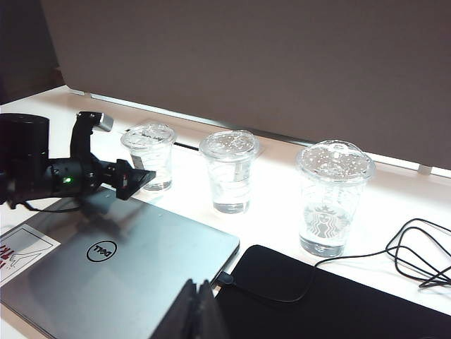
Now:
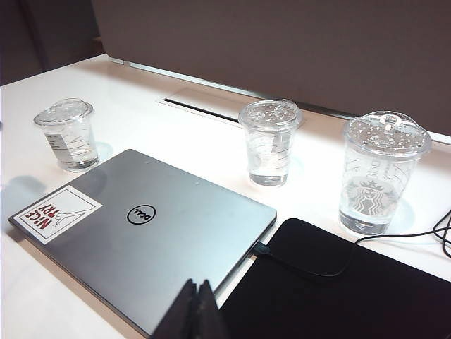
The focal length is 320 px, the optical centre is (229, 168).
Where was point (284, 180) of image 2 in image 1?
[246, 207]
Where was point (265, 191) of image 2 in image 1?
[228, 218]
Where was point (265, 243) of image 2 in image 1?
[229, 272]
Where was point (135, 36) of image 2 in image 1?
[96, 68]
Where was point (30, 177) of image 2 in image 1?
out of view
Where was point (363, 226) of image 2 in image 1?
[322, 249]
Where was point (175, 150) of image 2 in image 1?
hidden
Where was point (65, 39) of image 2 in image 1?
[22, 69]
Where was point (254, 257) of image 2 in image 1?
[218, 287]
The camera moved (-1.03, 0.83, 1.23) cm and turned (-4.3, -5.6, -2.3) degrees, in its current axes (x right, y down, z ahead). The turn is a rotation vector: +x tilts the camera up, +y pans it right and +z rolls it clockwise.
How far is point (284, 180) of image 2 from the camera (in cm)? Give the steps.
Same point in image 1: (246, 207)
Lens distortion: small
With the camera's turn undone = (246, 207) rotated by (4.3, 5.6, 2.3) degrees = (276, 184)
Shift in x = 276 - 284 = -8 px, too small to triangulate
Depth ≈ 54.0 cm
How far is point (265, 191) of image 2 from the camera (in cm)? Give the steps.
Same point in image 1: (228, 218)
Lens distortion: small
With the camera's turn undone = (228, 218) rotated by (4.3, 5.6, 2.3) degrees = (258, 194)
Shift in x = 258 - 265 = -7 px, too small to triangulate
Depth ≈ 53.0 cm
